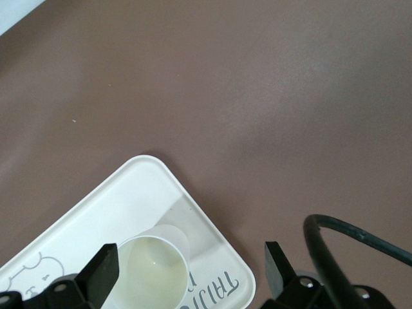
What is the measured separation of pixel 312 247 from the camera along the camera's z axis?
0.117m

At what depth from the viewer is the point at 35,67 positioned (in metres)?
0.321

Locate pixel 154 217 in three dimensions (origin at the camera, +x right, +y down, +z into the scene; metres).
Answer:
(-0.066, 0.076, 0.306)

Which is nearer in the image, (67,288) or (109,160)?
(67,288)

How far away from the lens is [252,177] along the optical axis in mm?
303

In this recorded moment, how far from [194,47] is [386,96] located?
0.786ft

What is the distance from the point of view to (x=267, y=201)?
30.1 centimetres

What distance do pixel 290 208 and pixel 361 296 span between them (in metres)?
0.213

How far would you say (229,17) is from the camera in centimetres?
31.0

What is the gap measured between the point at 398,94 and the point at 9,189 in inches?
19.64

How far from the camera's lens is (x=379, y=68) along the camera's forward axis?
11.71 inches

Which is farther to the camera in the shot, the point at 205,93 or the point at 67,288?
the point at 205,93

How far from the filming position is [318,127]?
300 mm

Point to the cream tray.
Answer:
(123,194)

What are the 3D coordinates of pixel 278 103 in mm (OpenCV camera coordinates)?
(87, -64, 303)

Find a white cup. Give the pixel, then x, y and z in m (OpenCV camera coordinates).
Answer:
(155, 266), at (-0.063, 0.135, 0.301)

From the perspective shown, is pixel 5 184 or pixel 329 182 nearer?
pixel 329 182

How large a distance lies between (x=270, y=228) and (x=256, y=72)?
7.57 inches

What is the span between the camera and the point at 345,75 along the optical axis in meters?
0.300
